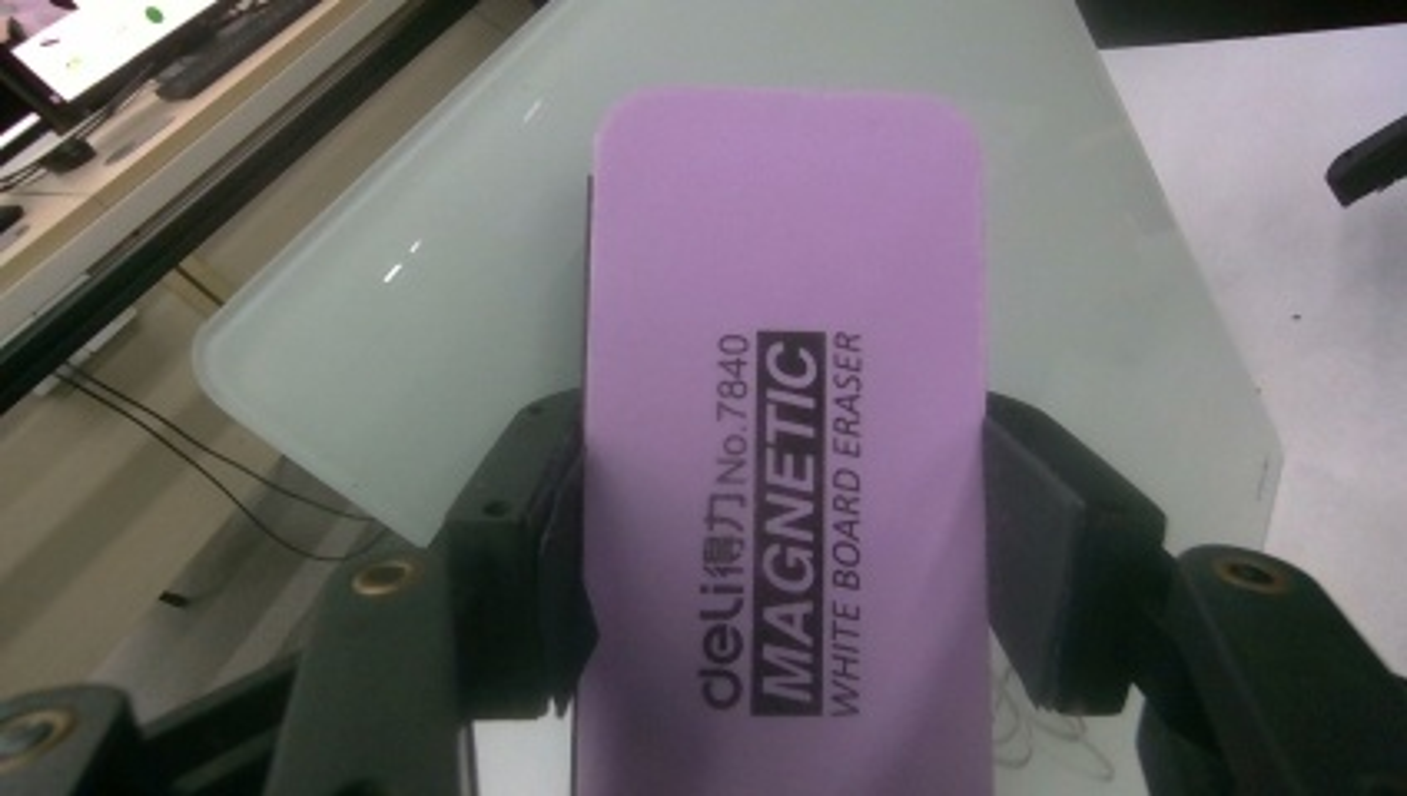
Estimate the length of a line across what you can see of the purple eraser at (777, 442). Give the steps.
Real size ≈ 4.8 cm
Opposite edges: (585, 442), (977, 442)
Size in the image = 977 - 585 = 392 px
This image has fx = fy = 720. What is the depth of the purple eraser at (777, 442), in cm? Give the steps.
Distance from the camera = focal length × real size / size in the image = 720 × 4.8 / 392 = 8.8 cm
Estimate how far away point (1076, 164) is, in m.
0.200
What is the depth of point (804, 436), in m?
0.088
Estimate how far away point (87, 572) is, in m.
1.126
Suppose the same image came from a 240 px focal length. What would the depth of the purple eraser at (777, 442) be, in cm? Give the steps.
Distance from the camera = focal length × real size / size in the image = 240 × 4.8 / 392 = 2.9 cm
